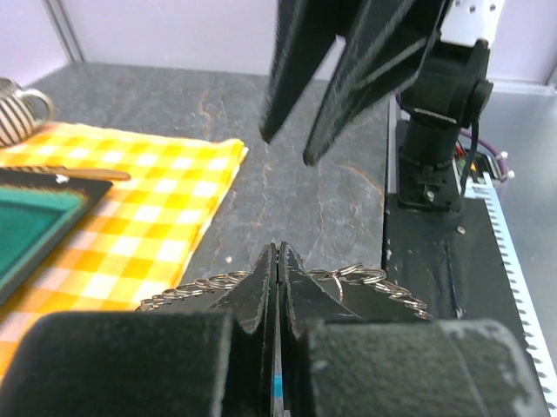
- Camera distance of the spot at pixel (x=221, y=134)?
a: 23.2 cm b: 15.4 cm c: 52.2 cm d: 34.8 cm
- c
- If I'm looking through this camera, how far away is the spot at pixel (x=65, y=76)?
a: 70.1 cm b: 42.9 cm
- a
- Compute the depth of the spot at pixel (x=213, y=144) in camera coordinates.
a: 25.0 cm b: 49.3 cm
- b
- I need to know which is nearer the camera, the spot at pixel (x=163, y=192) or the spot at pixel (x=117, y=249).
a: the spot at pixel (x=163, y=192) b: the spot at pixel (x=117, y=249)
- b
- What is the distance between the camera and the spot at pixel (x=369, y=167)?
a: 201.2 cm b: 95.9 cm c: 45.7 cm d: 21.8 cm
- c
